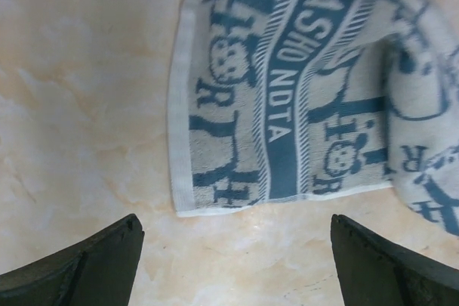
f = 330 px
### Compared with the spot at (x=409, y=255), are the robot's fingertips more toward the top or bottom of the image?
top

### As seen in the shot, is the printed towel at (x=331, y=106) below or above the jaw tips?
above

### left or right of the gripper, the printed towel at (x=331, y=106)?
right

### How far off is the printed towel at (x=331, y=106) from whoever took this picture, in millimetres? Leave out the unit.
228

